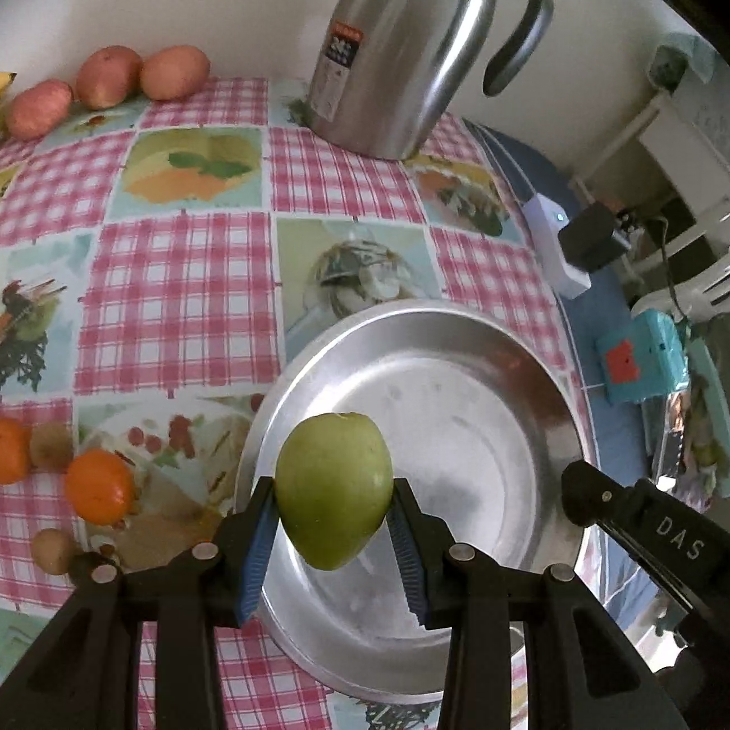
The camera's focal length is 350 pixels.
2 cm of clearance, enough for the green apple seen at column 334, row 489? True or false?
False
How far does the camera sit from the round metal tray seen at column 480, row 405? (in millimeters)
Looks like 209 mm.
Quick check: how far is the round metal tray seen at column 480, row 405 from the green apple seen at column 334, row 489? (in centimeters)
About 15.3 cm.
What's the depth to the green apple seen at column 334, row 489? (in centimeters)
Close to 9.2 cm.
